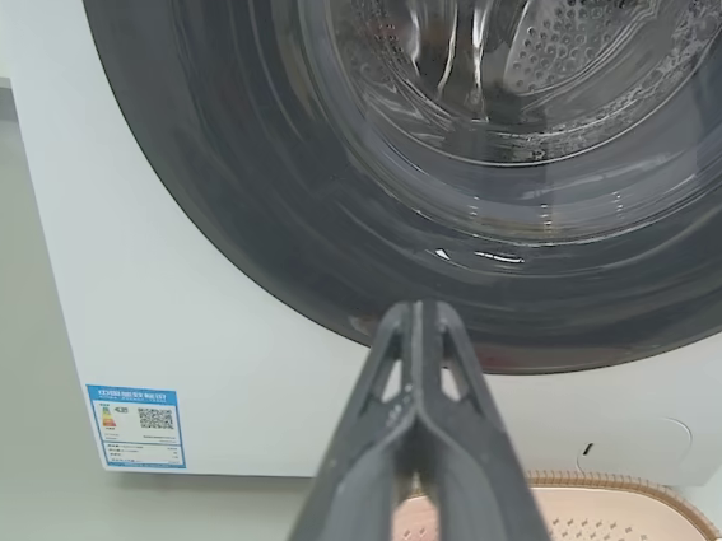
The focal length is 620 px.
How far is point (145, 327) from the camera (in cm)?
46.4
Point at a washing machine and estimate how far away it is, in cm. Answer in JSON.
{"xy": [539, 68], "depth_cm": 39.8}
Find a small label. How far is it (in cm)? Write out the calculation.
Location: (136, 411)
Edges: (96, 427), (180, 427)
Size in pixels = 180 - 96 = 84 px
Physical size ≈ 7.4 cm
Distance from the camera = focal length * physical size / size in pixels = 620 * 7.4 / 84 = 54.6 cm
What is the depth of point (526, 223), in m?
0.428
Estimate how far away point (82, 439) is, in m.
0.613
